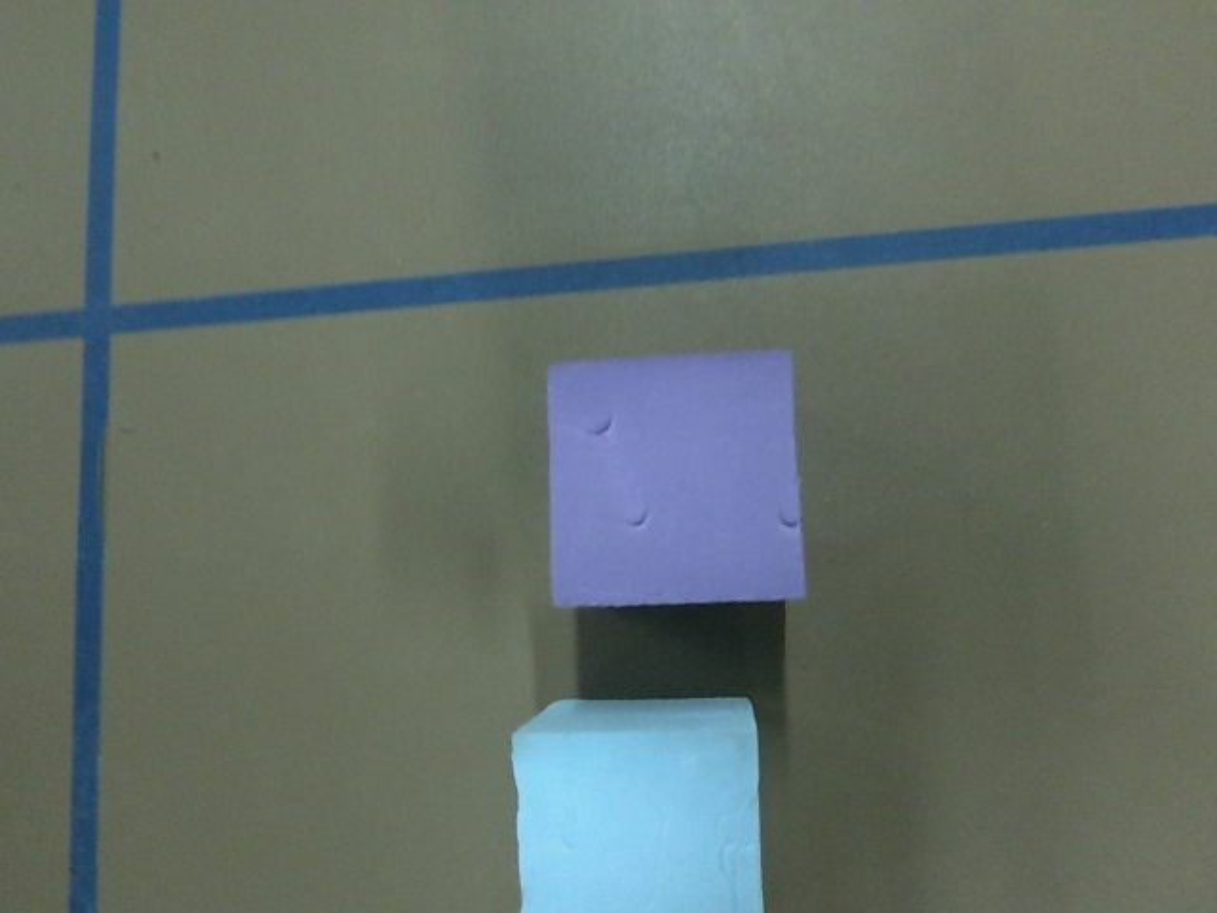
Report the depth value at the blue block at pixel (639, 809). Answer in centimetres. Somewhere near 20.4 centimetres.
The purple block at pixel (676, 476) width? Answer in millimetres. About 60 millimetres across.
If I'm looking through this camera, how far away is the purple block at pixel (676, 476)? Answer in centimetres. It's about 21.3 centimetres away.
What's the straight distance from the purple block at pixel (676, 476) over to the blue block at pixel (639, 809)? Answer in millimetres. It's about 78 millimetres.
